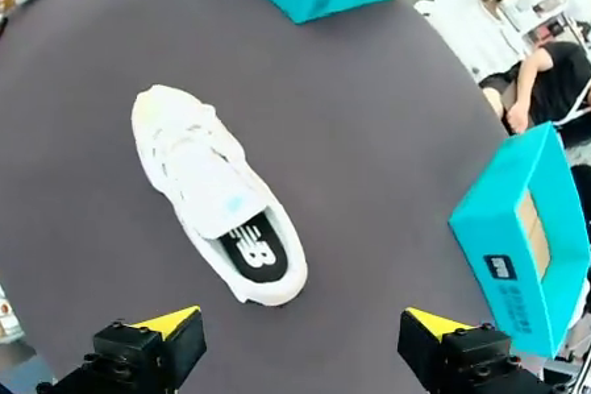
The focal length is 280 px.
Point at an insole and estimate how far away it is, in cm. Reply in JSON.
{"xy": [253, 247], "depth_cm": 29.6}
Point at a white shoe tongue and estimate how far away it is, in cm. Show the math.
Location: (221, 200)
Edges: (183, 215), (231, 166)
Size in pixels = √((231 - 183)² + (215 - 166)²) = 69 px
Physical size ≈ 6.2 cm
Depth = focal length · physical size / size in pixels = 280 · 6.2 / 69 = 25.2 cm
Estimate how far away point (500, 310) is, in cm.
40.7
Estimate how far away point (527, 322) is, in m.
0.35
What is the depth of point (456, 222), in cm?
40.2
